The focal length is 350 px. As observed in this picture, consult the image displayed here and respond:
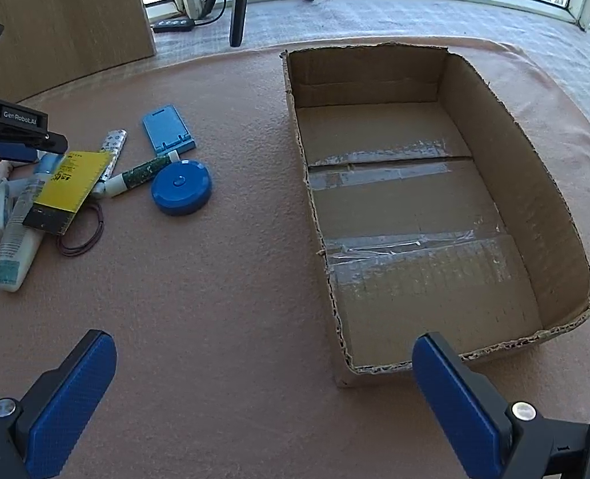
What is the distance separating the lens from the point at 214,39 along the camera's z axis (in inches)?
16.47

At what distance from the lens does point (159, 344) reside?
0.21 metres

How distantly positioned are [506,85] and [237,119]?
0.33 meters

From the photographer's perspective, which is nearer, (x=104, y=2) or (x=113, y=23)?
(x=104, y=2)

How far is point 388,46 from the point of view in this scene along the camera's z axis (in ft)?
0.90

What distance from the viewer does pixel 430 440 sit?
0.580ft

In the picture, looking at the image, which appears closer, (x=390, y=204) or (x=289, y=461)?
(x=289, y=461)

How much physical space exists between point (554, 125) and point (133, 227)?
1.495 feet

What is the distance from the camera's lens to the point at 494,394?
7.4 cm

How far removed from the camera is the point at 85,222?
0.26 m

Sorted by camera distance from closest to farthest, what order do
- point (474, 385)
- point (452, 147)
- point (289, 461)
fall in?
point (474, 385) → point (289, 461) → point (452, 147)

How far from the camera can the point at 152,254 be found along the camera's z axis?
0.25 meters

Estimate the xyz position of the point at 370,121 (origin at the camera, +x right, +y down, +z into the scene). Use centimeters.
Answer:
(7.0, -10.7, 30.5)

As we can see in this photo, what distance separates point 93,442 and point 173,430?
0.06 metres

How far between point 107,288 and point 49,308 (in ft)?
0.18

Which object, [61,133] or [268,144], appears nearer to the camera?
[268,144]

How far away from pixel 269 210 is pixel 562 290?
0.22 metres

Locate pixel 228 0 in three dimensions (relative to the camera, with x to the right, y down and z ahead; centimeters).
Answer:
(-9.9, -38.7, 47.0)

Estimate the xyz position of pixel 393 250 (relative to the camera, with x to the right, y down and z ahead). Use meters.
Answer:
(0.069, 0.008, 0.239)

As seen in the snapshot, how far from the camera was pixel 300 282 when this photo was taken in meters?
0.23

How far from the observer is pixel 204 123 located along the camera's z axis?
1.044 ft

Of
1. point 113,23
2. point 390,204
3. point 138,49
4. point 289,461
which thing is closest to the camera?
point 289,461

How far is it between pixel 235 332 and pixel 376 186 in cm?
15.0
